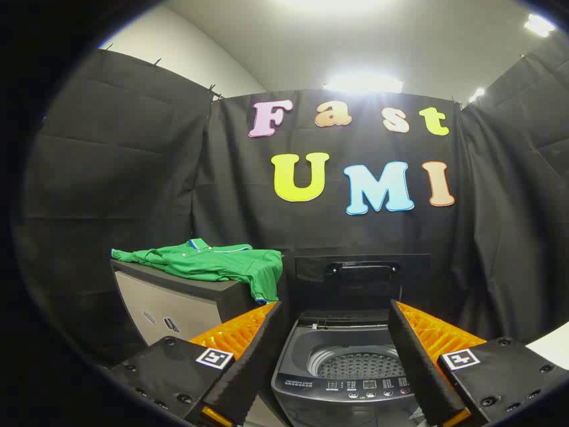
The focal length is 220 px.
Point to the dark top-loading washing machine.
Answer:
(343, 383)

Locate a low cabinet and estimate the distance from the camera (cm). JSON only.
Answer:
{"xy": [177, 307], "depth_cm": 32.2}

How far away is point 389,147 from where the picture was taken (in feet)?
3.428

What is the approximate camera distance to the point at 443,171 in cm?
94.6

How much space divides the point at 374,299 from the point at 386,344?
0.535 ft

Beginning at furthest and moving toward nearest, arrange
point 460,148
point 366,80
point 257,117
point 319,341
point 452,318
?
point 366,80 → point 257,117 → point 460,148 → point 452,318 → point 319,341

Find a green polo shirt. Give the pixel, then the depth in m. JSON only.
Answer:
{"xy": [210, 263], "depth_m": 0.385}

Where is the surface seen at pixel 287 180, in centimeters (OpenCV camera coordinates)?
(1.0, -20.9, 119.2)

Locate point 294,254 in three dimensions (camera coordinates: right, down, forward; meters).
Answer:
(0.047, 0.239, 1.113)

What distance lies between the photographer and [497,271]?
1.882 feet

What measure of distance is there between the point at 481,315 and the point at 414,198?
811 mm

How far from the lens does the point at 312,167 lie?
1176 mm

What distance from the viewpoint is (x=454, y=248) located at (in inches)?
34.76

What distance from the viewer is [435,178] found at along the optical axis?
0.953 metres

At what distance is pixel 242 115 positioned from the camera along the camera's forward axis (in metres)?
1.285

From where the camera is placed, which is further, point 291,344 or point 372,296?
point 372,296

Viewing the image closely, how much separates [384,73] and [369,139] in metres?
1.681

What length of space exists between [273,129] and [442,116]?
43.22 inches

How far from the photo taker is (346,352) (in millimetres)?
461
